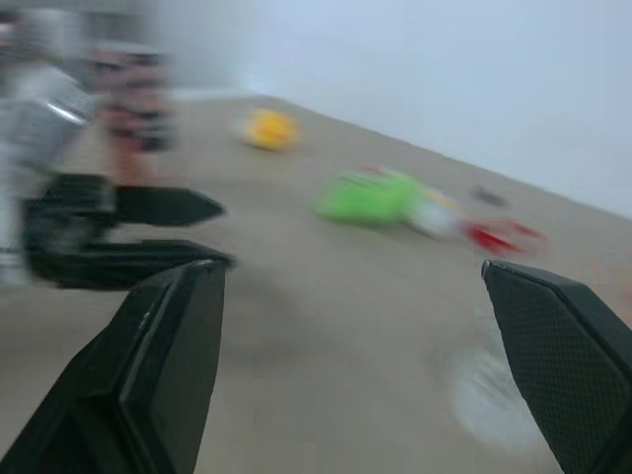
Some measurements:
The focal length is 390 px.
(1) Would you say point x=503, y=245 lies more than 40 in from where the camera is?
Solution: No
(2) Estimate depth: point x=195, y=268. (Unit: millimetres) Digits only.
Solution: 84
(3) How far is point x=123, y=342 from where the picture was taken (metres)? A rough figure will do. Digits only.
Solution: 0.06
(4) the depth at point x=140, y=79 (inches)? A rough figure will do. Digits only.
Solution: 15
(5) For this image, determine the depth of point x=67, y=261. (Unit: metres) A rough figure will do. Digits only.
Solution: 0.19
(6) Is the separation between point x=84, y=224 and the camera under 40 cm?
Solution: Yes
